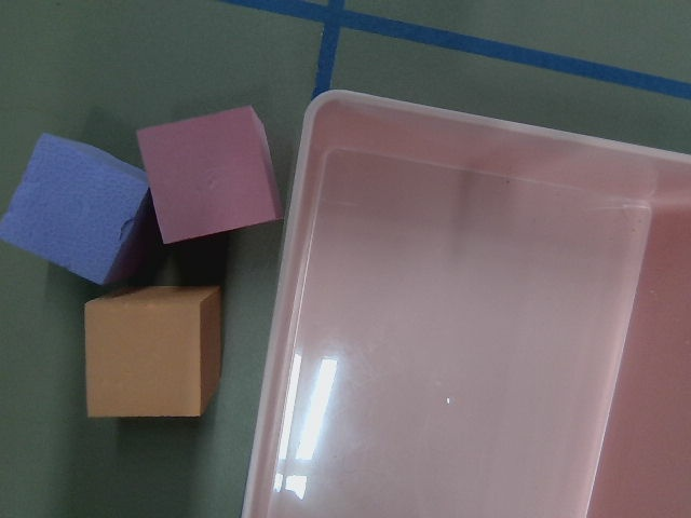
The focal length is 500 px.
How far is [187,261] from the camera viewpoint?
310 millimetres

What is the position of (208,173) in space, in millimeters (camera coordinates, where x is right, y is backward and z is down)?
(-69, -251, -42)

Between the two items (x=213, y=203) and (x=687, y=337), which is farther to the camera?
(x=687, y=337)

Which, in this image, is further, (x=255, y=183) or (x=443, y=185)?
(x=443, y=185)

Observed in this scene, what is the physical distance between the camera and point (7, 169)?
0.298 metres

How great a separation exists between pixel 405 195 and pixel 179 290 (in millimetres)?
149

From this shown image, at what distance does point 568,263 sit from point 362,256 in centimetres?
13.5

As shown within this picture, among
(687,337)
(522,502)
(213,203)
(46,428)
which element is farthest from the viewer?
(522,502)

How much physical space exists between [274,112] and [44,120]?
0.450 ft

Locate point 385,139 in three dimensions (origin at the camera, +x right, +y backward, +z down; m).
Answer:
(0.022, -0.276, -0.065)

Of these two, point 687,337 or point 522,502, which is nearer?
point 687,337

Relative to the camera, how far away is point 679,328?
0.296 m

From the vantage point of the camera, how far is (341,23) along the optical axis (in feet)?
0.995

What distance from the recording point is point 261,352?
318 mm

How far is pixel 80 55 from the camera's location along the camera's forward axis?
0.969 ft

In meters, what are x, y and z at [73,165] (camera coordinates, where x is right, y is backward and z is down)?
(-0.135, -0.247, -0.045)

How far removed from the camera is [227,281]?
31.3 centimetres

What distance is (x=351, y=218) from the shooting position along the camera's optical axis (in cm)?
31.4

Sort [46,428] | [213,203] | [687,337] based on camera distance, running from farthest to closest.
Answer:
[46,428], [687,337], [213,203]

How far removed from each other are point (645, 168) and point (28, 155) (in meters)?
0.345

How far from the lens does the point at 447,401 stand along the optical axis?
1.073 ft

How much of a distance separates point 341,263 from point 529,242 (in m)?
0.122

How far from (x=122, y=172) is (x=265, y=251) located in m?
0.097
